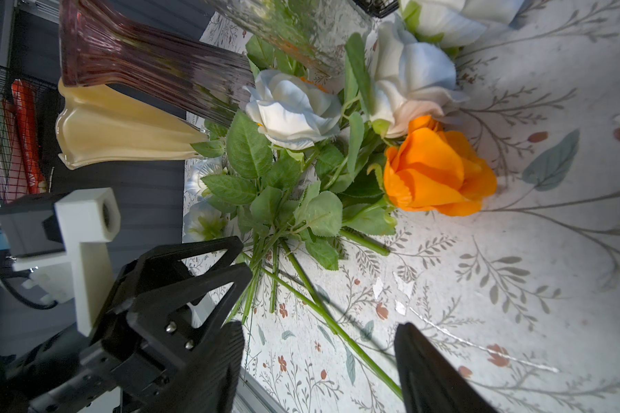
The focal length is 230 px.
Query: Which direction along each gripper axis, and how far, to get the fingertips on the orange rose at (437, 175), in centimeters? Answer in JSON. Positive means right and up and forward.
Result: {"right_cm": 6.4, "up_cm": 4.3, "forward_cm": 5.9}
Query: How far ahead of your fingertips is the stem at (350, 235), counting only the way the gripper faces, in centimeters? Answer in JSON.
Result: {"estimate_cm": 12.6}
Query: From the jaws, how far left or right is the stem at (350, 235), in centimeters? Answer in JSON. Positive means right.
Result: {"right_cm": 2.7}
